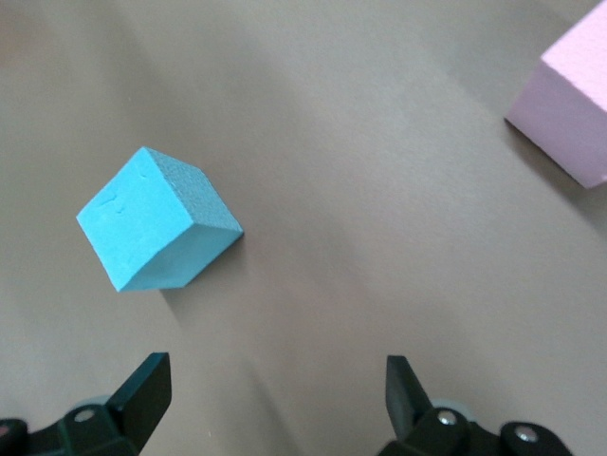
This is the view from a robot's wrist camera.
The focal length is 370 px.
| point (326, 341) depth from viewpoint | 23 cm |
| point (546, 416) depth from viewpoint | 19 cm |
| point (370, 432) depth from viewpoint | 22 cm |
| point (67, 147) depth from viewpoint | 31 cm |
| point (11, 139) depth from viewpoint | 33 cm |
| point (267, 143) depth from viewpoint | 25 cm |
